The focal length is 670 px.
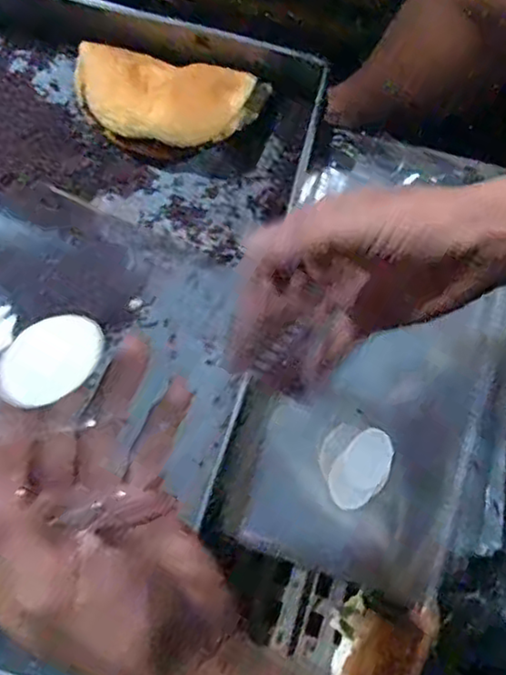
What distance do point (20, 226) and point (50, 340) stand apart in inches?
12.50

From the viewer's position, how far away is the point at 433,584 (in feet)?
1.50

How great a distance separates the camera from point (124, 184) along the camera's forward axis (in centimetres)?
54.9

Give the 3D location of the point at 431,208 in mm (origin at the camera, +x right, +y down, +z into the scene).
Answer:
(85, -62, 306)

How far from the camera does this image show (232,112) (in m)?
0.51

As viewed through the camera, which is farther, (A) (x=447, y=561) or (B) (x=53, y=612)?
(A) (x=447, y=561)

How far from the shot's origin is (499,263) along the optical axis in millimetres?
306

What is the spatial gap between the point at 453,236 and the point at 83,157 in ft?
1.19

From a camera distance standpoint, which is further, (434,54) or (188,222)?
(188,222)

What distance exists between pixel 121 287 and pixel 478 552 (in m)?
0.32

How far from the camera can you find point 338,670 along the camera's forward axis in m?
0.46

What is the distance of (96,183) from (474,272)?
349 mm

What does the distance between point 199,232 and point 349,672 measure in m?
0.33

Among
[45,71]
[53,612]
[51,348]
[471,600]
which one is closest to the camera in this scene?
[53,612]

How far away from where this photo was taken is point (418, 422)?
47.6 cm

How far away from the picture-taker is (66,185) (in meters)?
0.56

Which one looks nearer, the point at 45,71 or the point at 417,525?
the point at 417,525

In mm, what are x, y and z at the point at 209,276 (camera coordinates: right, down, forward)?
(-32, -50, 529)

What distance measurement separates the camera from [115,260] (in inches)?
21.37

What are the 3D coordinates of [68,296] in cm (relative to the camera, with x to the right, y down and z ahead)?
(-14.0, -3.5, 54.5)

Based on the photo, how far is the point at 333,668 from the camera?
0.47 metres

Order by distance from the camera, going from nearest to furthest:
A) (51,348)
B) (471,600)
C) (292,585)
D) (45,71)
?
(51,348) → (471,600) → (292,585) → (45,71)

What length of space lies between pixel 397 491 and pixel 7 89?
0.45m
